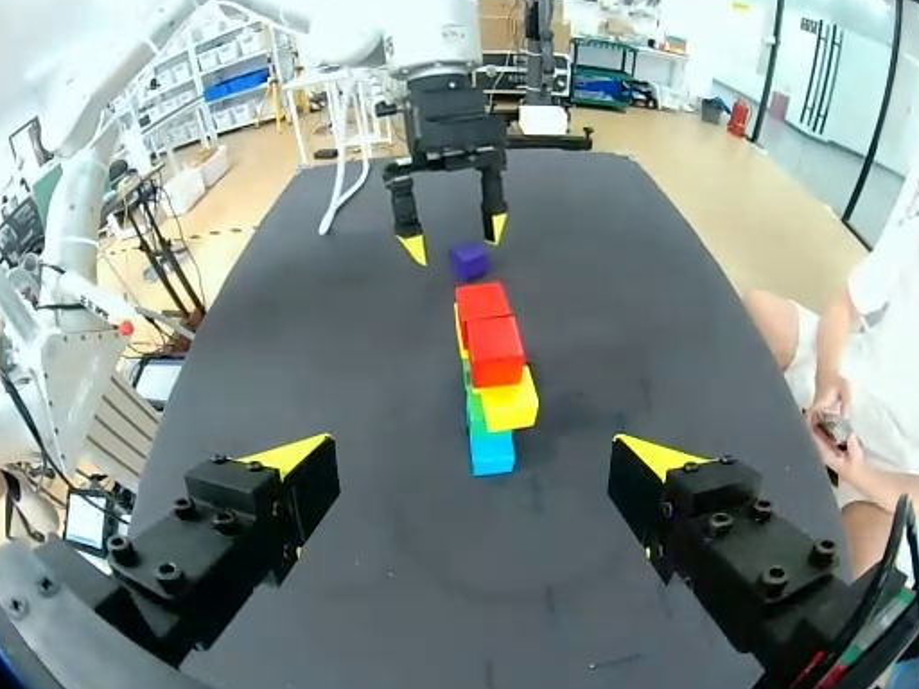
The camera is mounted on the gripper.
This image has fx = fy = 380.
[request] Give your best guess for how wide the red cube at (498, 357) is. I need it in cm. Format: JSON
[reply] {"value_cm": 3.1}
[request] How far from the camera would you say the yellow cube at (508, 406) is, in cm? Format: JSON
[reply] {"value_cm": 22.1}
[request] depth from camera for the red cube at (498, 357)
I need it in cm. Format: JSON
[reply] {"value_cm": 21.1}
